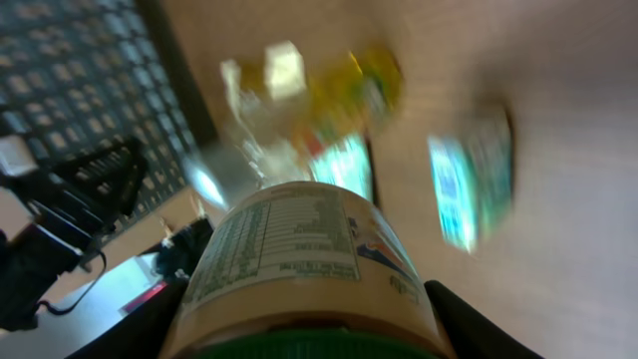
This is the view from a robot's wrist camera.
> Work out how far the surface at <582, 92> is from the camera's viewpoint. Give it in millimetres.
Around 167 mm.
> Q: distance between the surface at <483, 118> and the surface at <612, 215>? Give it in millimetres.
I get 92 mm.
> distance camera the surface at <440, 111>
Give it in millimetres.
233 mm or so.
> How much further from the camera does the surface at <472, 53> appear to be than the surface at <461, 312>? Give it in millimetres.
Something like 124 mm.
